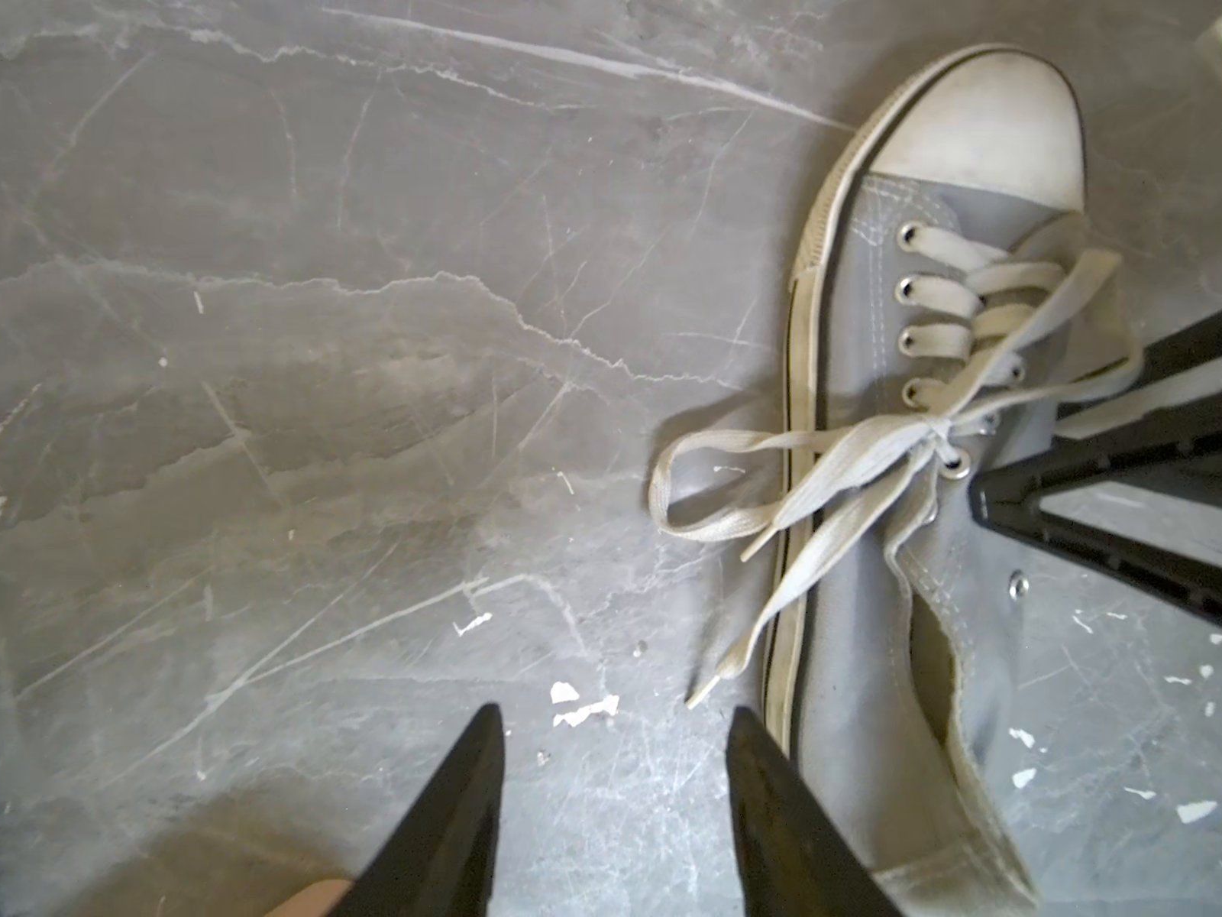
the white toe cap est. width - 5 cm
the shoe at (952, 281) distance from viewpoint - 18 cm
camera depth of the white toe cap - 19 cm
